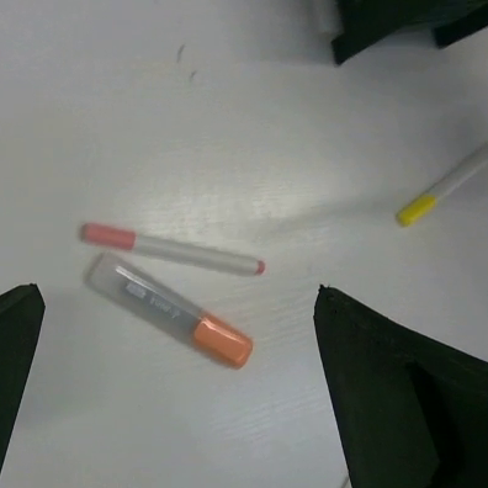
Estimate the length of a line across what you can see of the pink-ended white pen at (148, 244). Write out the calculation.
Actual size ~ 12.9 cm
Edge pixels: (81, 230), (264, 270)
Size in pixels = sqrt((264 - 81)**2 + (270 - 230)**2) = 187 px
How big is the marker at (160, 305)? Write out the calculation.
Actual size ~ 11.8 cm
Edge pixels: (93, 265), (248, 358)
Size in pixels = sqrt((248 - 93)**2 + (358 - 265)**2) = 181 px
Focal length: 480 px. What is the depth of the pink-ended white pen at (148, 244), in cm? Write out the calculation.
Distance from the camera = focal length * actual size / size in pixels = 480 * 12.9 / 187 = 33.1 cm
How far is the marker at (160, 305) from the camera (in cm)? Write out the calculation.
Distance from the camera = focal length * actual size / size in pixels = 480 * 11.8 / 181 = 31.3 cm
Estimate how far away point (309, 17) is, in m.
0.357
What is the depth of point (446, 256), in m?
0.391
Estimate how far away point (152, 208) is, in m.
0.318
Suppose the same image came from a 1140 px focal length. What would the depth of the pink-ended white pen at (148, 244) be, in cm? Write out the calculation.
Distance from the camera = focal length * actual size / size in pixels = 1140 * 12.9 / 187 = 78.6 cm
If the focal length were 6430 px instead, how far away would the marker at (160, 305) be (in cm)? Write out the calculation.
Distance from the camera = focal length * actual size / size in pixels = 6430 * 11.8 / 181 = 419.2 cm
